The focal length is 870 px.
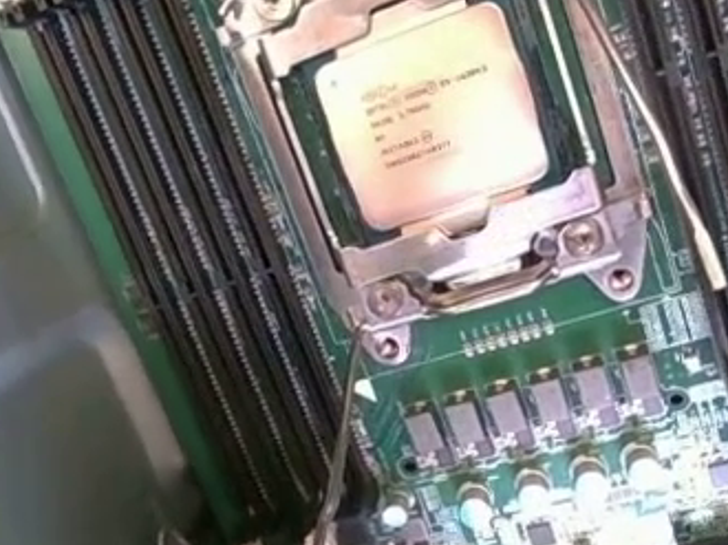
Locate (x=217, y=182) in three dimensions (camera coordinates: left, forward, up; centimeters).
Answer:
(3.5, 20.6, 2.1)

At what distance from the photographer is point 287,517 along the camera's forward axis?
0.219 meters

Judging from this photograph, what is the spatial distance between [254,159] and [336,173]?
0.065ft

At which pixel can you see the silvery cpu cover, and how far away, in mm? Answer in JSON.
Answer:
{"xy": [475, 250], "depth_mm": 191}

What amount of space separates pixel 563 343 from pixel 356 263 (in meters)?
0.051

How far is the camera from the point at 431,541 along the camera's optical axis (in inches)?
8.72

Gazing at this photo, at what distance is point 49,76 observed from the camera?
0.203 m

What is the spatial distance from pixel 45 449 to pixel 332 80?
0.330 feet

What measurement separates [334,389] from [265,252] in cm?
3.7

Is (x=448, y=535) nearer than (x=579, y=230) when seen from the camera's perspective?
No

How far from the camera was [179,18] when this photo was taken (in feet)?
0.636

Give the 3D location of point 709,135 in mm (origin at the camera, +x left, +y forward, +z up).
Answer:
(-71, 181, 28)

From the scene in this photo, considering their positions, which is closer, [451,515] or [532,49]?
[532,49]

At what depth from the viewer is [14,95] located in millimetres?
206

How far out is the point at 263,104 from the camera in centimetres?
19.8

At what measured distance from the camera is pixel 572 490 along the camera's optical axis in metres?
0.210

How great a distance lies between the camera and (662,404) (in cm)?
20.0

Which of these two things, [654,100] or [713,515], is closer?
[654,100]
